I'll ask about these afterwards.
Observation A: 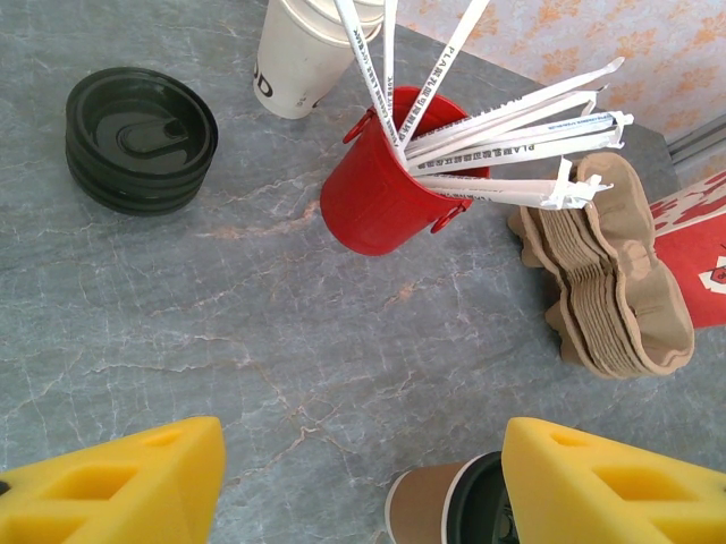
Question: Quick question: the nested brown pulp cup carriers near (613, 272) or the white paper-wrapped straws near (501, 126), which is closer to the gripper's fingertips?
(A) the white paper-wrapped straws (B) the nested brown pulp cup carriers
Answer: (A)

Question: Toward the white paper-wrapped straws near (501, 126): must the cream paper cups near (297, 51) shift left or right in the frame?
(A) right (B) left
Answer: (A)

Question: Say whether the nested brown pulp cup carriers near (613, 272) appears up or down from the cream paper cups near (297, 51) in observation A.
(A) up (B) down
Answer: (B)

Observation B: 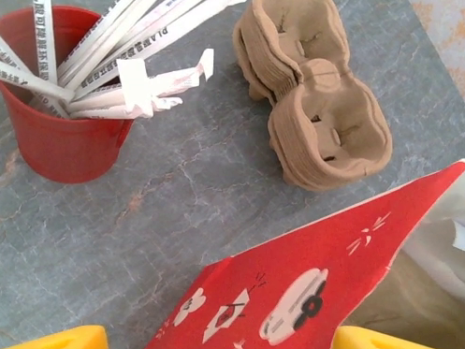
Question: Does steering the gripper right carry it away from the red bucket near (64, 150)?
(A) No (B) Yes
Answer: (B)

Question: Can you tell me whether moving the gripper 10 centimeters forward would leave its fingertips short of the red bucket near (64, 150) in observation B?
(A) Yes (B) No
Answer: (A)

